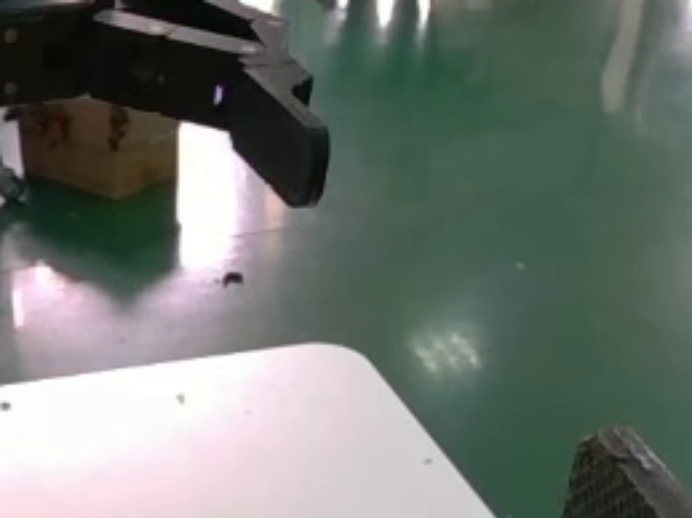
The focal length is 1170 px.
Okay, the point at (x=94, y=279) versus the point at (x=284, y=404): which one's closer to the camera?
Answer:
point at (x=284, y=404)
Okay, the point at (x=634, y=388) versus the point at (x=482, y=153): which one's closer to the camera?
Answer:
point at (x=634, y=388)
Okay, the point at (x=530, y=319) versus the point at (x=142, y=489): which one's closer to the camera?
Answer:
point at (x=142, y=489)
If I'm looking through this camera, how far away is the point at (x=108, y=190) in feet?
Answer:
10.1
